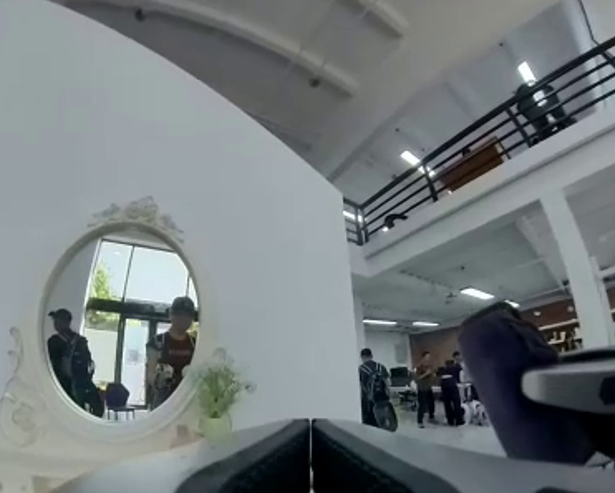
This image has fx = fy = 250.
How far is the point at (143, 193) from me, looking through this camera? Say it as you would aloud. Thirty inches.
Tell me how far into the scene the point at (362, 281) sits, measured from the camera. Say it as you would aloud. One hundred fifty-nine inches.
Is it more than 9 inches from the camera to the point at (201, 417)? Yep.
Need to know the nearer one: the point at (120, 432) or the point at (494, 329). The point at (494, 329).
